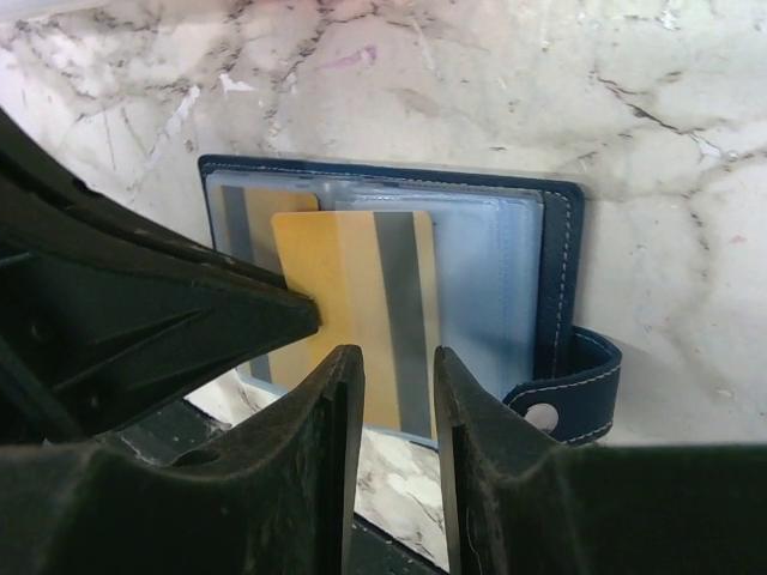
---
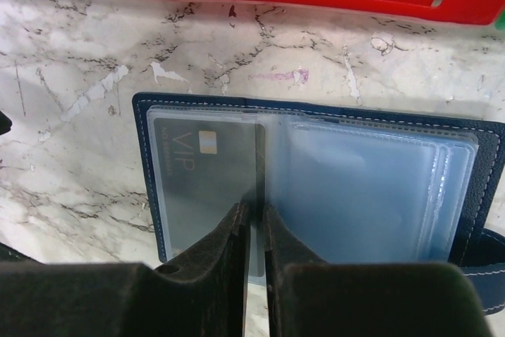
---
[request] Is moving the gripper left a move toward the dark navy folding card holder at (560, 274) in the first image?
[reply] no
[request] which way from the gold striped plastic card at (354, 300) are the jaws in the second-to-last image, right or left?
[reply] right
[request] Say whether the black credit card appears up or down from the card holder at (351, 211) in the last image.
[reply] up
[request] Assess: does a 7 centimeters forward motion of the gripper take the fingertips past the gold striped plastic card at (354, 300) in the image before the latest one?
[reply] yes
